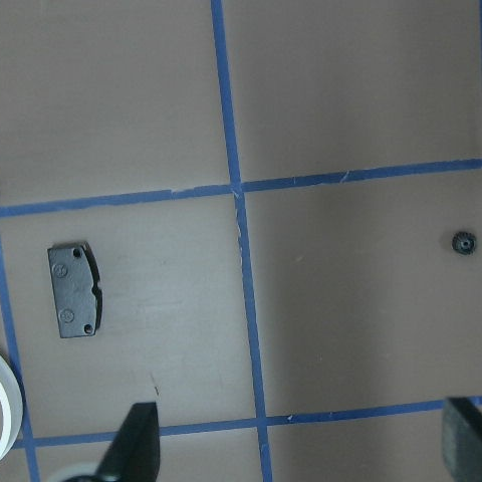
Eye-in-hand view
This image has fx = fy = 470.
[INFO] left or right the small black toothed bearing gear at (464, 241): right
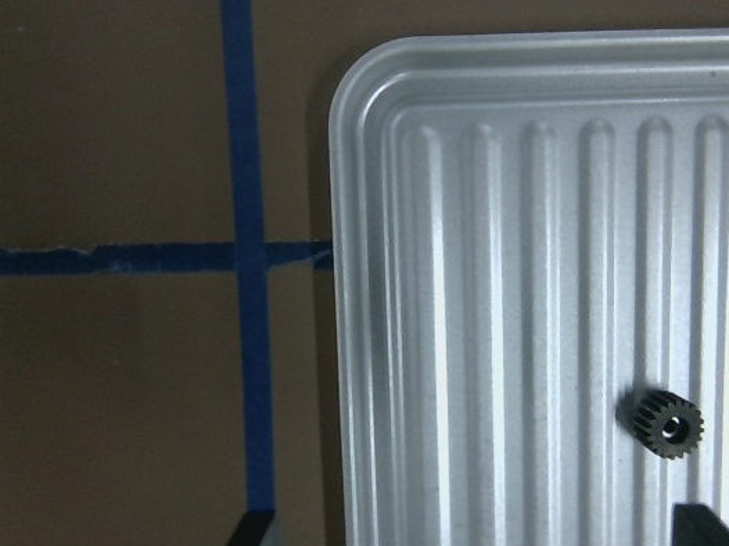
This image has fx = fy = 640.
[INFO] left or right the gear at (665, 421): right
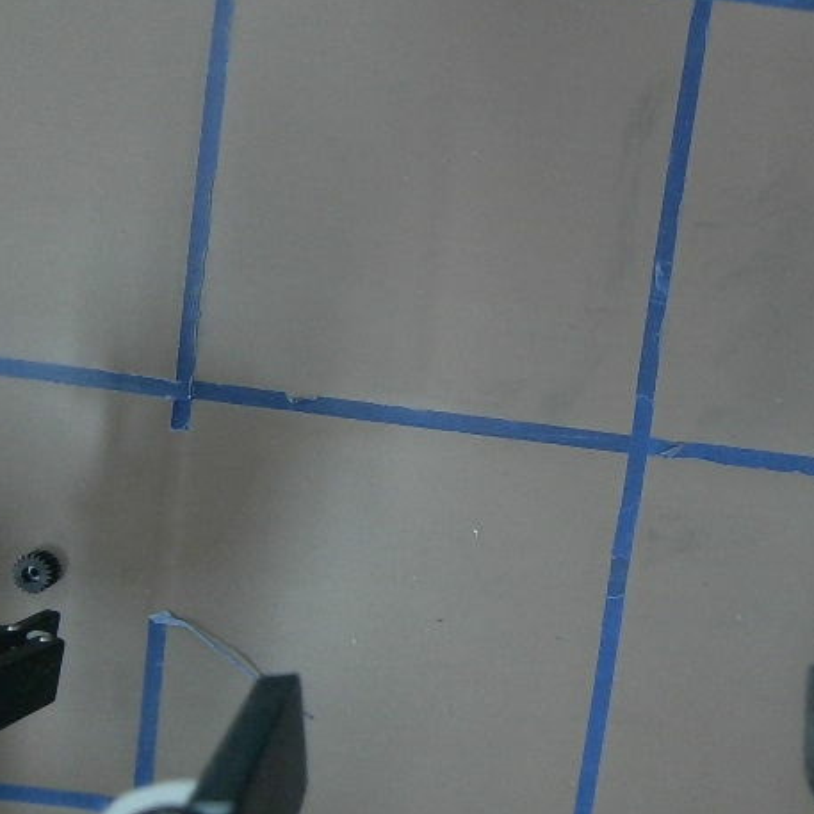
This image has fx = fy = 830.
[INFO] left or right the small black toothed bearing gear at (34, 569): left
